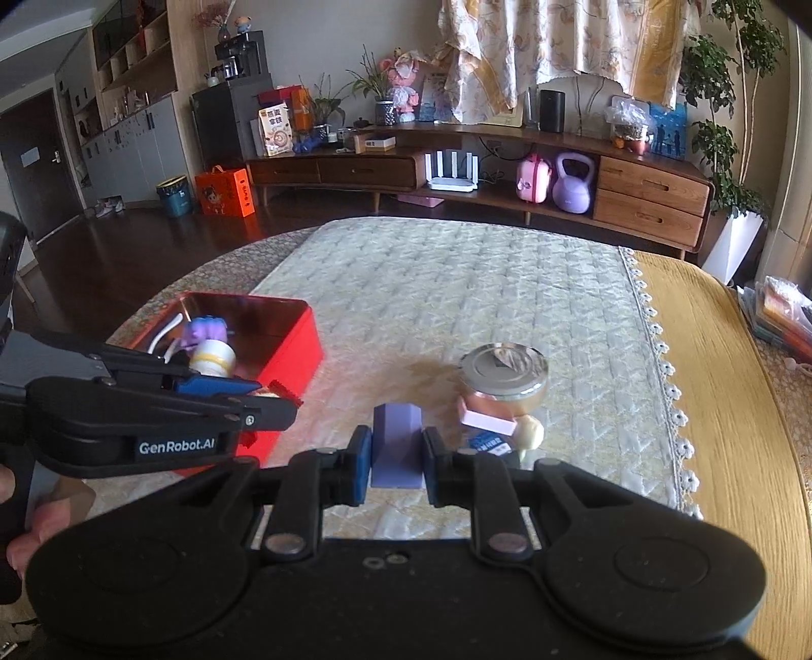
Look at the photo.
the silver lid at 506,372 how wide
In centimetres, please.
That'd be about 7.2 centimetres.
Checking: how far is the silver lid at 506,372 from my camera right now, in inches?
Roughly 11.5 inches from the viewpoint.
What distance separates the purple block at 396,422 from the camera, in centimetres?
It's about 14.0 centimetres away.
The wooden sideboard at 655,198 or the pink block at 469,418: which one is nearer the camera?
The pink block is closest.
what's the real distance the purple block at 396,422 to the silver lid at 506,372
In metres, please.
Close to 0.176 metres.
